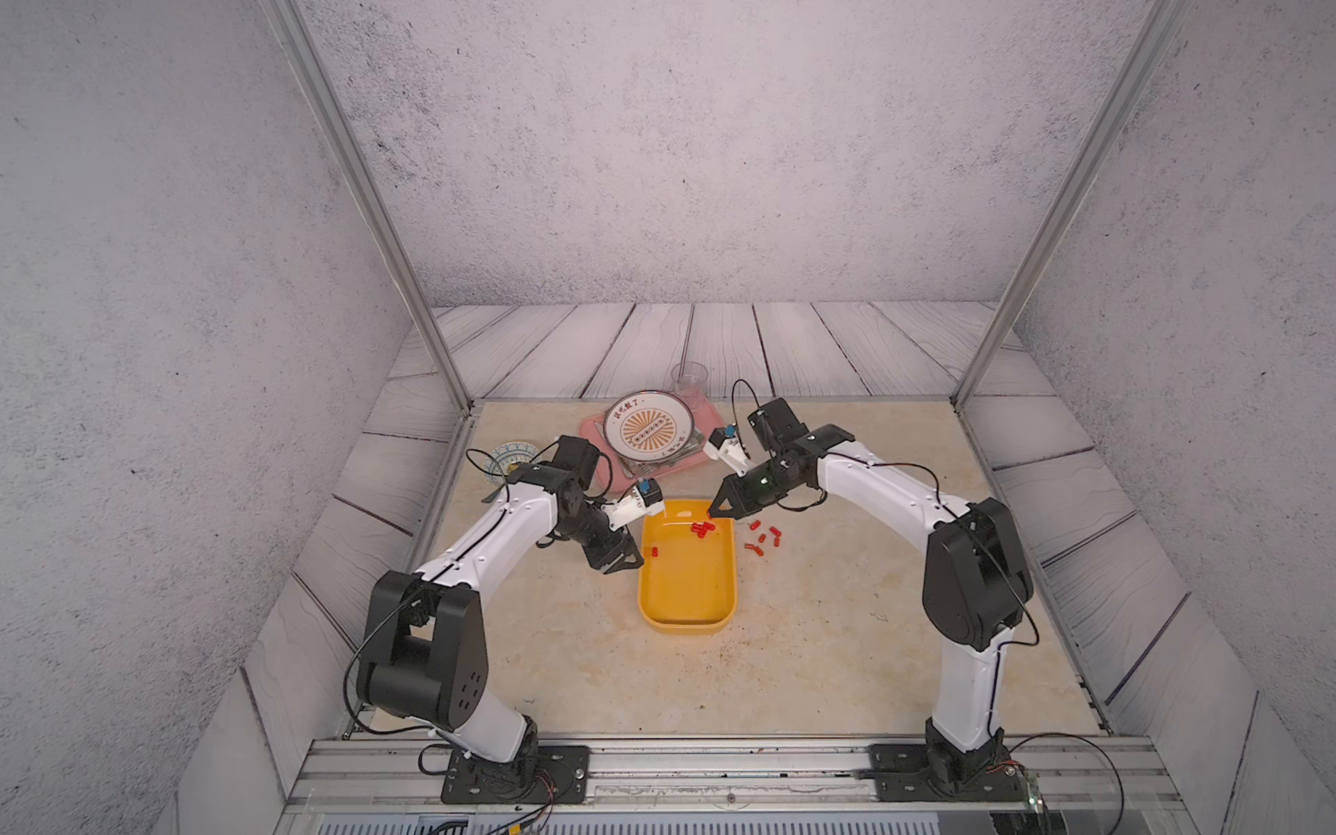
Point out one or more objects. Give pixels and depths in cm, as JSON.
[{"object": "white plate orange sunburst pattern", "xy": [650, 426], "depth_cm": 116.3}, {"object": "clear plastic cup", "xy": [689, 378], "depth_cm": 122.1}, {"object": "aluminium front rail", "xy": [1059, 770], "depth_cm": 75.9}]
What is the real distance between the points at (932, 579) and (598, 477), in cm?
70.3
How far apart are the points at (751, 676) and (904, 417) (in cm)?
69.8
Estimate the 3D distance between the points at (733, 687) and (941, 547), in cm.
46.9
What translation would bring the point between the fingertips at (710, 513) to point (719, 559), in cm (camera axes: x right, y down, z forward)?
2.2, 9.5, 7.7
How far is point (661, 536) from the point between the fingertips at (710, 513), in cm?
16.0
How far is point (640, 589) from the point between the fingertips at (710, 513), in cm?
17.0
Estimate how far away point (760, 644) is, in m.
0.873
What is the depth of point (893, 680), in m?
0.834
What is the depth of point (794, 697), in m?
0.822
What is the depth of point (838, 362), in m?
1.198
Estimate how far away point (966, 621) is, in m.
0.509
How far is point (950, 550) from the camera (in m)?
0.501
